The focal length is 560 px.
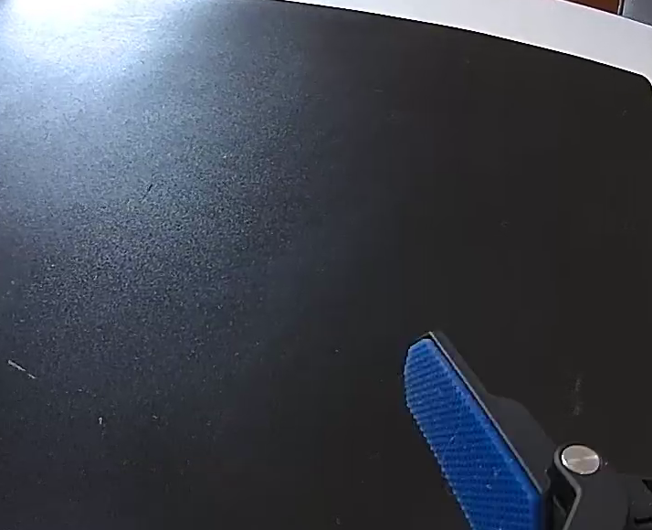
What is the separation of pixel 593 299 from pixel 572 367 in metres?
0.044

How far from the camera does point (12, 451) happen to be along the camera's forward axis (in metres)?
0.221

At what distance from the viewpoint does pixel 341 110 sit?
1.158 feet

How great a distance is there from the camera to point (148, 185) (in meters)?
0.310

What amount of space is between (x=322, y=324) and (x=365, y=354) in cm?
2.5

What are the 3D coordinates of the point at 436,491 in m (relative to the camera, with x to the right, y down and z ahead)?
(0.053, 0.099, 0.232)

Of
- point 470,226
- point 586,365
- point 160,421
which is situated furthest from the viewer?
point 470,226

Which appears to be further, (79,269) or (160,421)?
(79,269)

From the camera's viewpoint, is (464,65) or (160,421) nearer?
(160,421)

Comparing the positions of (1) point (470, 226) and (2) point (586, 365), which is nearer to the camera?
(2) point (586, 365)

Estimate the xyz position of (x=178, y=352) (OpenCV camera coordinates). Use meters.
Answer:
(-0.068, 0.042, 0.258)

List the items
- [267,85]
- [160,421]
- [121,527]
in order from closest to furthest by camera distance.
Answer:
[121,527], [160,421], [267,85]

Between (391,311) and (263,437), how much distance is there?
87 millimetres

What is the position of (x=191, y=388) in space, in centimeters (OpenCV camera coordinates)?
(-5.9, 5.8, 24.9)

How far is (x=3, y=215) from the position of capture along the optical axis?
29.0 cm

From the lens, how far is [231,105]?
0.350 m

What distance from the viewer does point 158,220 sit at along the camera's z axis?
297 mm

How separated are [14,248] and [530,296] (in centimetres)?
28.4

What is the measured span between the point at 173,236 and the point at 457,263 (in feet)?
0.501

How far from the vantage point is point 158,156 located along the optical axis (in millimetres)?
322

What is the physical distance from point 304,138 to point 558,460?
0.926ft

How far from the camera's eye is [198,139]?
0.332m

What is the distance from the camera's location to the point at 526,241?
306 mm
